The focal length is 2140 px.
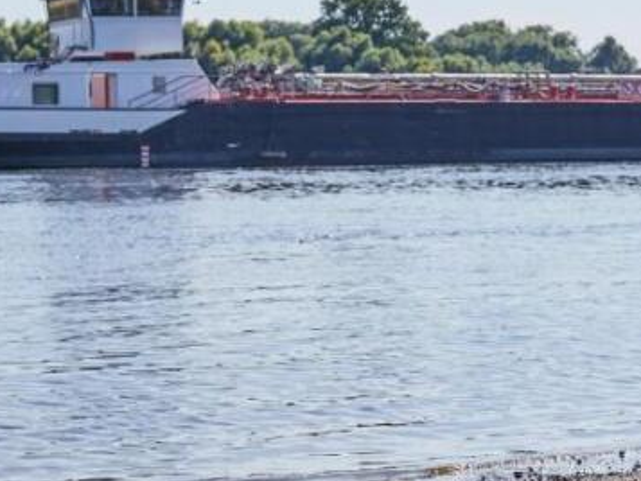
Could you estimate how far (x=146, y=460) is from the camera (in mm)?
12347

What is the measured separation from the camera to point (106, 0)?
6580cm

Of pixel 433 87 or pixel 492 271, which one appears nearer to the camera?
pixel 492 271

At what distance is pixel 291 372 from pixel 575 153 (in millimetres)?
57206

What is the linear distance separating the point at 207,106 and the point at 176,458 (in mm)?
53270

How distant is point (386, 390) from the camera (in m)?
15.8

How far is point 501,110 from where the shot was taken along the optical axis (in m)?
71.3

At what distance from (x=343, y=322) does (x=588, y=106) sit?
52.1m

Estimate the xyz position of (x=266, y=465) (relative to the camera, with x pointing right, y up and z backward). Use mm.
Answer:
(-302, -1264, -12010)

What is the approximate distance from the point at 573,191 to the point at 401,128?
1679 cm

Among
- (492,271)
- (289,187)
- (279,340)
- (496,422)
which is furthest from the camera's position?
(289,187)

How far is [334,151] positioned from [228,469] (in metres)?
57.3

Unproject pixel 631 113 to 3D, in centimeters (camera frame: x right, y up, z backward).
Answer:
(1066, 434, -7351)

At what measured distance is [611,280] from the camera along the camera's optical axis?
1044 inches

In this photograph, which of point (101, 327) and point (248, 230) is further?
point (248, 230)

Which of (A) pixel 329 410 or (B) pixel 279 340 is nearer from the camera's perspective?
(A) pixel 329 410

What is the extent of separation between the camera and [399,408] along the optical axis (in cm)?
1463

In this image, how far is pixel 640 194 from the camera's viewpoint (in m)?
51.3

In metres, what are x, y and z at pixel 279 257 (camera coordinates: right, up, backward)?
(-0.61, -0.25, -31.75)

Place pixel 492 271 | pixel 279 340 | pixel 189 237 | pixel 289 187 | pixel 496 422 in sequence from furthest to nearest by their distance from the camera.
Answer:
pixel 289 187 → pixel 189 237 → pixel 492 271 → pixel 279 340 → pixel 496 422

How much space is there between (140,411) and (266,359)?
11.3ft

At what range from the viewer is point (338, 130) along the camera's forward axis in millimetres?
68768

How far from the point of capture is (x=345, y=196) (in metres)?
50.3
